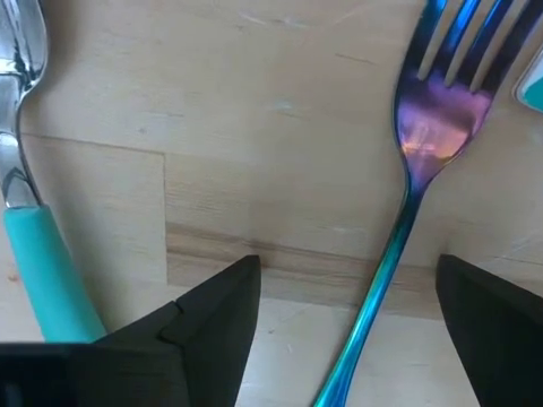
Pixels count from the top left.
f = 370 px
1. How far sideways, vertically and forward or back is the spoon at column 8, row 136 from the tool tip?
left 90 millimeters, up 39 millimeters, back 2 millimeters
